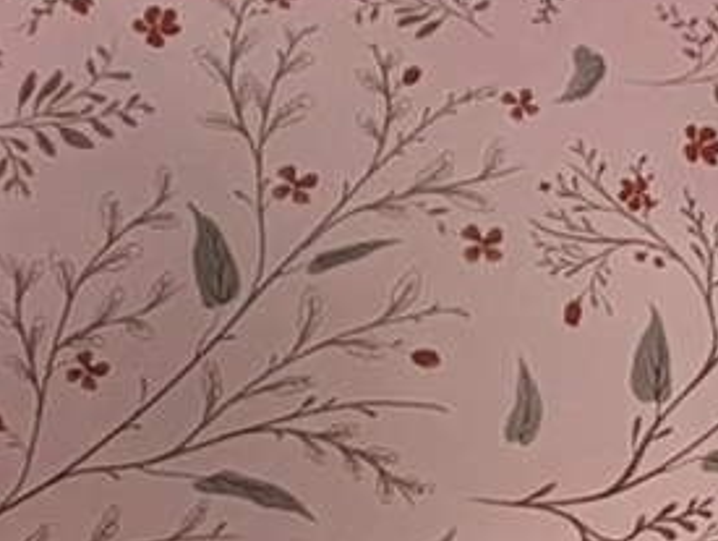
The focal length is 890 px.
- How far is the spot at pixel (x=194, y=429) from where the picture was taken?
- 25.4 centimetres
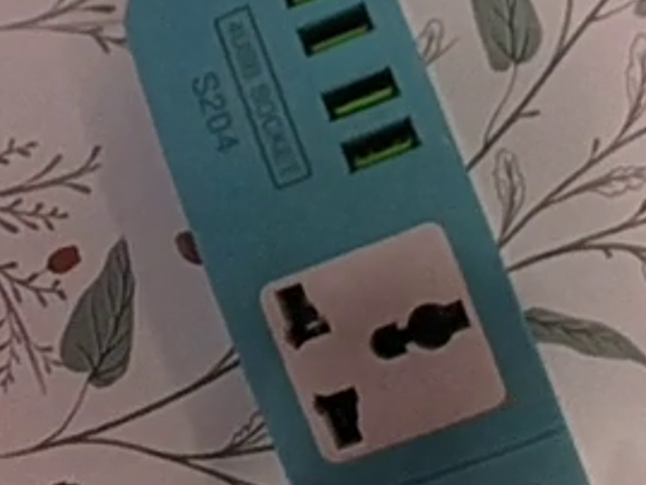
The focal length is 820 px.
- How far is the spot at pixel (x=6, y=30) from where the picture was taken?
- 18.1 centimetres
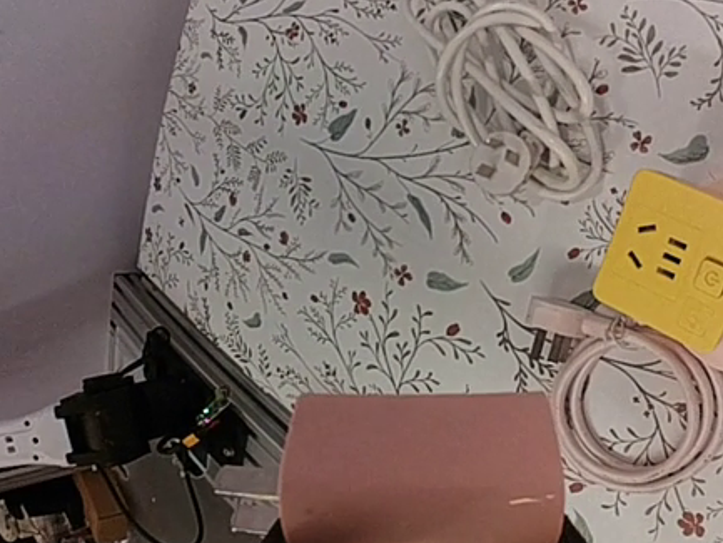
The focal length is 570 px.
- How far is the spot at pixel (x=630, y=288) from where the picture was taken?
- 21.4 centimetres
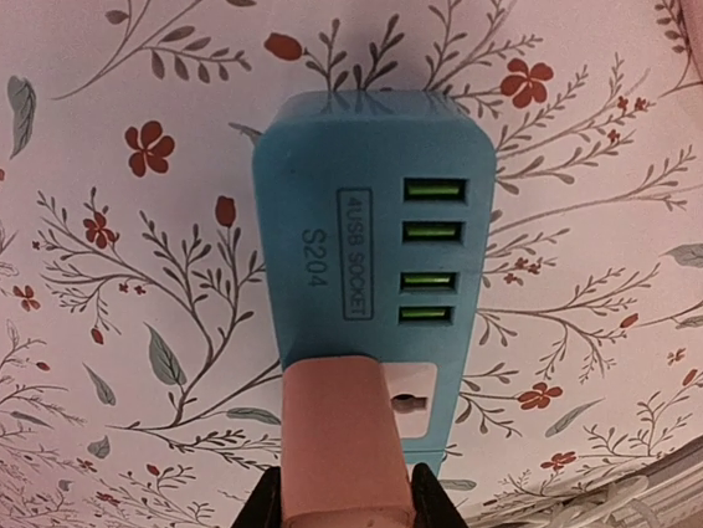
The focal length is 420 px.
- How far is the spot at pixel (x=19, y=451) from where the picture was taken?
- 21.1 centimetres
